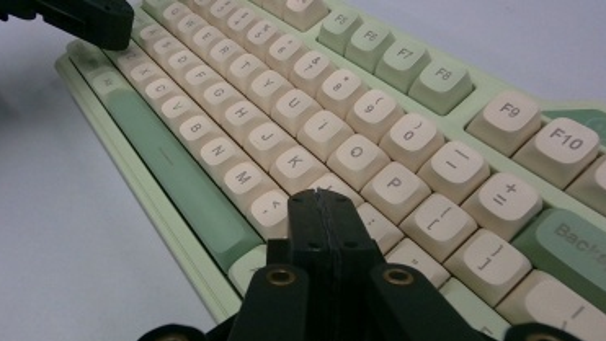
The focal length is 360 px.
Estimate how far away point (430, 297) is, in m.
0.062
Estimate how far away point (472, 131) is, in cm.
13.1
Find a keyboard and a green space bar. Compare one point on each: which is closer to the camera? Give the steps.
Keyboard: at (265, 98), depth ≈ 15.9 cm
Green space bar: at (226, 234), depth ≈ 12.9 cm
Comparison: 12.9 < 15.9
Closer: green space bar
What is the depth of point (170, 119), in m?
0.165
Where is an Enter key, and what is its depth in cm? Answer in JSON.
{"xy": [570, 248], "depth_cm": 9.9}
